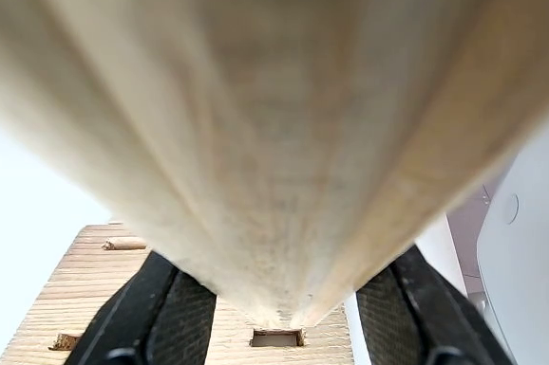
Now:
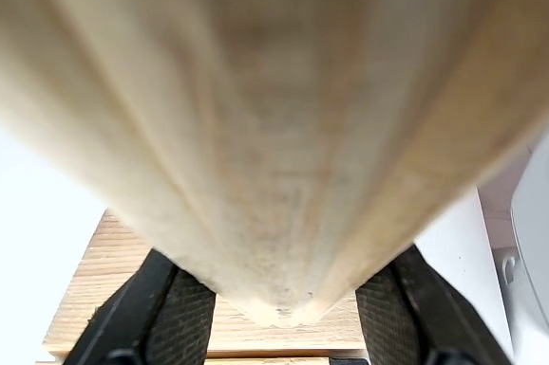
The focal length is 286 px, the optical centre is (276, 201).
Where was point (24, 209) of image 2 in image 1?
[2, 250]
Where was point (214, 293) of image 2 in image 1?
on the gripper
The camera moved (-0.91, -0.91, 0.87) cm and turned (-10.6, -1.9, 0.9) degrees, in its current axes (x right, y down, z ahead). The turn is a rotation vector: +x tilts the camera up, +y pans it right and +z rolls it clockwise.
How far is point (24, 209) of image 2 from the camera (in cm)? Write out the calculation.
Same point in image 1: (2, 250)
Lens distortion: small
With the camera's turn undone = (2, 250) rotated by (10.6, 1.9, -0.9) degrees = (24, 200)
Disparity in y = 200 - 209 = -9 px, too small to triangulate
Depth ≈ 31.2 cm
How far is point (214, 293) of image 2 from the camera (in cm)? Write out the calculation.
Same point in image 1: it moves with the camera, so can't triangulate
Depth ≈ 8.1 cm
